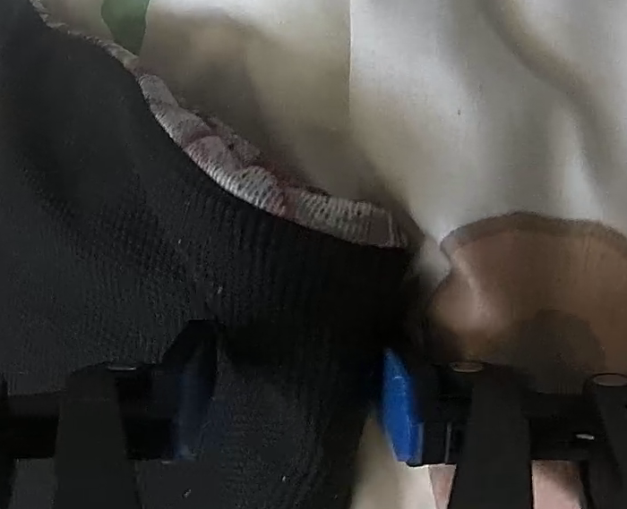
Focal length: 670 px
Does pixel (584, 341) lie farther from the camera than pixel (106, 425)? Return a boolean.
true
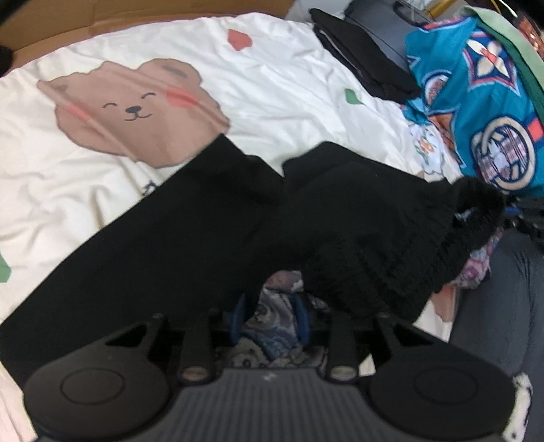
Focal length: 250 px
Does pixel (104, 113) lie farther from the camera than pixel (137, 53)? Return a boolean.
false
